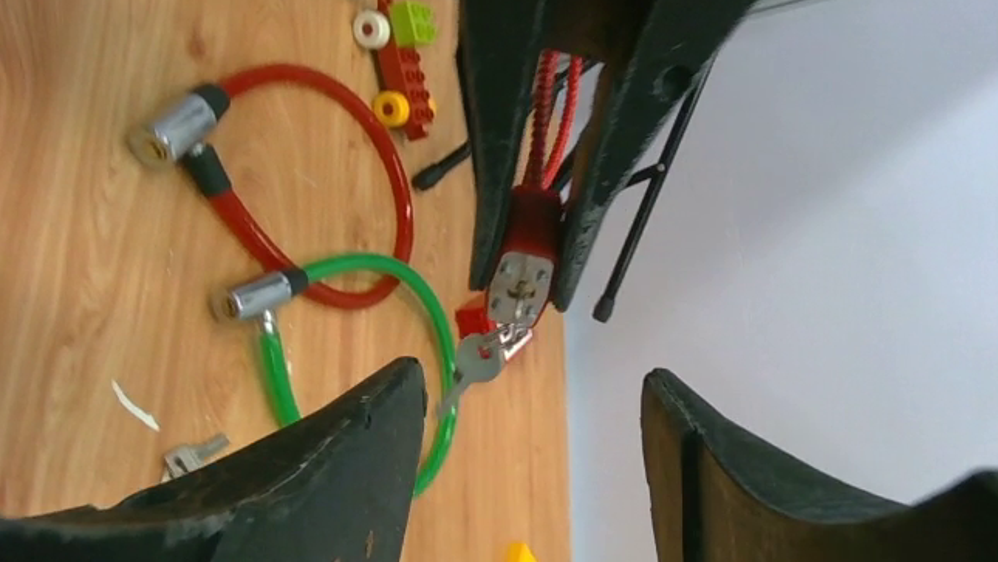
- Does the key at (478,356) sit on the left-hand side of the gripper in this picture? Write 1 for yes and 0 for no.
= 1
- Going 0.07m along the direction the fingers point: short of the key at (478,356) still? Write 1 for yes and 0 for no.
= 0
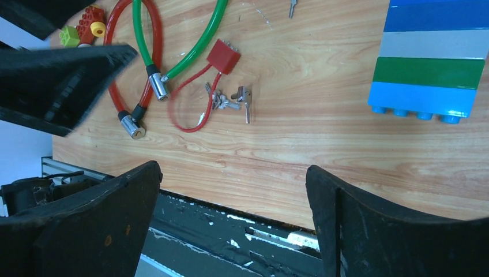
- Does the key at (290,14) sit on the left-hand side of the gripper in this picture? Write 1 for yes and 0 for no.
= 0
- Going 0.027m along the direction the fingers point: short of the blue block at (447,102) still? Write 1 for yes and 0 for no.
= 1
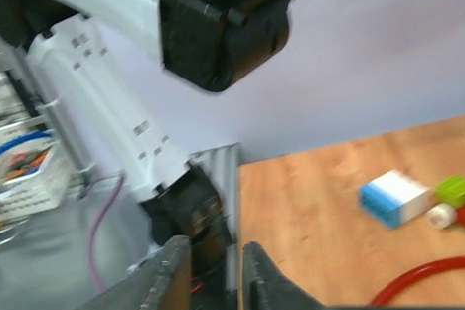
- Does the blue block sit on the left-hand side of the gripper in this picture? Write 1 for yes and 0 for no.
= 0
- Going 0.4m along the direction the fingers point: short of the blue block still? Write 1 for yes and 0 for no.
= 0
